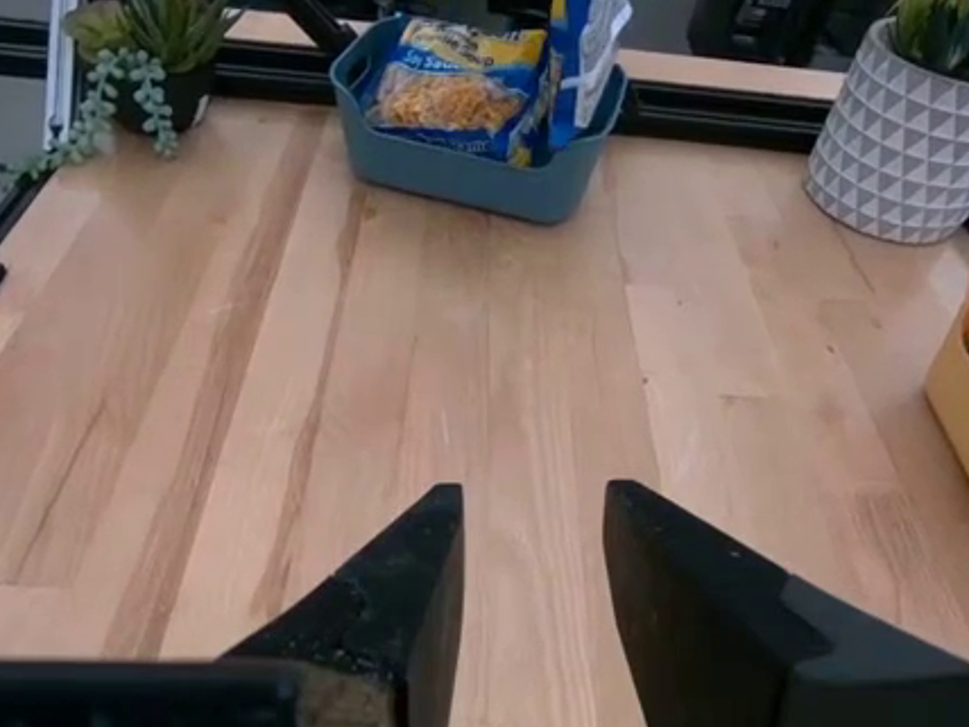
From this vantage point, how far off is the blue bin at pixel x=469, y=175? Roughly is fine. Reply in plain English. The picture puts the blue bin at pixel x=469, y=175 at a depth of 51 centimeters.
